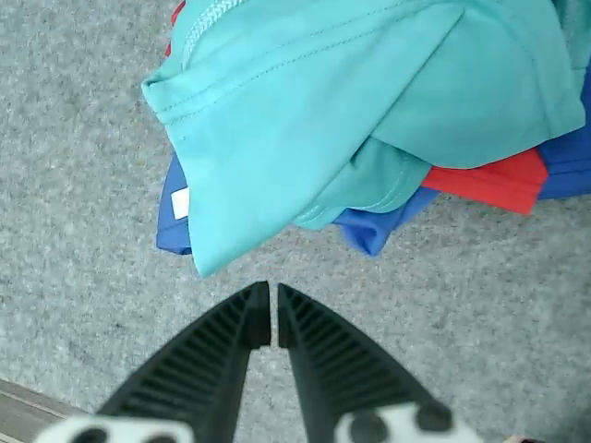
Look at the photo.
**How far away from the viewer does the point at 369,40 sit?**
About 16.9 cm from the camera.

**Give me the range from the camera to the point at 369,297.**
I'd say 26.1 cm.

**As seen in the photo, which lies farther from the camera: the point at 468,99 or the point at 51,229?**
Farther: the point at 51,229

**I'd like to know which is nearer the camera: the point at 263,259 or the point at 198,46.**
The point at 198,46, I think.

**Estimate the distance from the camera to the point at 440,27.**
The point at 440,27 sits about 17.8 cm away.

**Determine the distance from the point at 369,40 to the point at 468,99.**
Estimated: 5.2 cm.

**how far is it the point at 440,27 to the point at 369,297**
My estimate is 15.5 cm.

